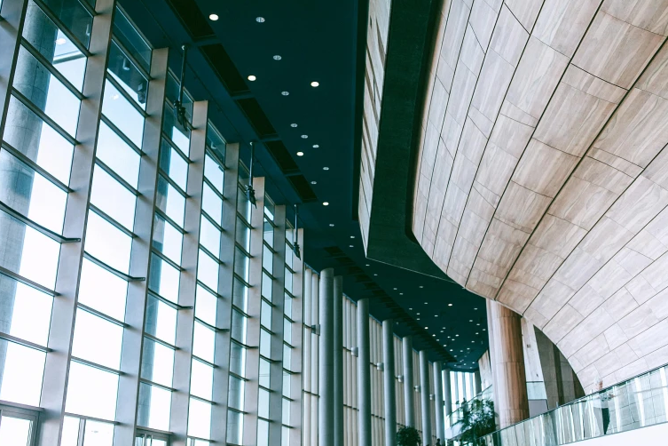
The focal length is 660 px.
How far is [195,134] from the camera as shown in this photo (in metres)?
20.3

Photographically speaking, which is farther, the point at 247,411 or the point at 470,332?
the point at 470,332

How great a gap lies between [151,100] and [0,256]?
6.98 metres

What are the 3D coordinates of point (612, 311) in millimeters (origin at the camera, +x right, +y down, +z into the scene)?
(5440, 1724, 12924)

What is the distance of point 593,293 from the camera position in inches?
515

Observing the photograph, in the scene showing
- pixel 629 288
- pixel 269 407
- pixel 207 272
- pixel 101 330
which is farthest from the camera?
pixel 269 407

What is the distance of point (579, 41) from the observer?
839 cm

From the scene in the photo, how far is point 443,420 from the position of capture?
53.0 metres

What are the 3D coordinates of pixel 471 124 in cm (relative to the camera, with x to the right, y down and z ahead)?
(240, -171, 1152)

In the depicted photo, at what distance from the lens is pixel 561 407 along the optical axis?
1130 centimetres

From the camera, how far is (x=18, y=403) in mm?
12048

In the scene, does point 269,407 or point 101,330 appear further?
point 269,407

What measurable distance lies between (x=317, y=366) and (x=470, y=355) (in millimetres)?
28430

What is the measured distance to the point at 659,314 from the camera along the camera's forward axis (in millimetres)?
11574

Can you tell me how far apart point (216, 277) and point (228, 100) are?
5.78m

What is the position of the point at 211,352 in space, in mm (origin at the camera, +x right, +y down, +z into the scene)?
(-3901, 4112, 20980)

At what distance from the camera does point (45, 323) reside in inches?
512

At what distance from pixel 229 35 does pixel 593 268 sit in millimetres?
10346

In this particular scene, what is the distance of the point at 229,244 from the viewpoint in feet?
72.5

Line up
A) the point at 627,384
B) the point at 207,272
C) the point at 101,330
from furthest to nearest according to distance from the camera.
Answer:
1. the point at 207,272
2. the point at 101,330
3. the point at 627,384

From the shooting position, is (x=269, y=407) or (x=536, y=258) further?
(x=269, y=407)

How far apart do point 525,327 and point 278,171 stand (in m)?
14.3

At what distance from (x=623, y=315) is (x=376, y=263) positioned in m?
19.4
